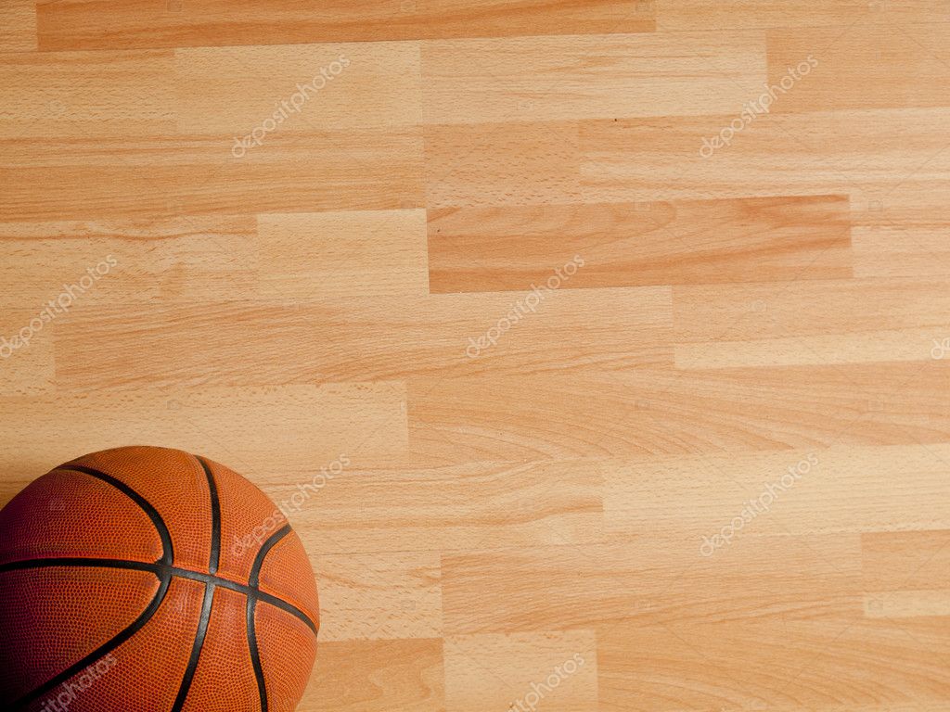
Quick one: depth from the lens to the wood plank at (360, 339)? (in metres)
1.013 meters
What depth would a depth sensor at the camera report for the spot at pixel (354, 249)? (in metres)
1.018 meters
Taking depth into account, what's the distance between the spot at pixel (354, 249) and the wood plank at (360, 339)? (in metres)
0.072 meters
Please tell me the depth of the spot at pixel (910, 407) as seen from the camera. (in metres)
1.023 meters
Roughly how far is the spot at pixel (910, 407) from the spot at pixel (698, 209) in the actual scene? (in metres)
0.235 meters
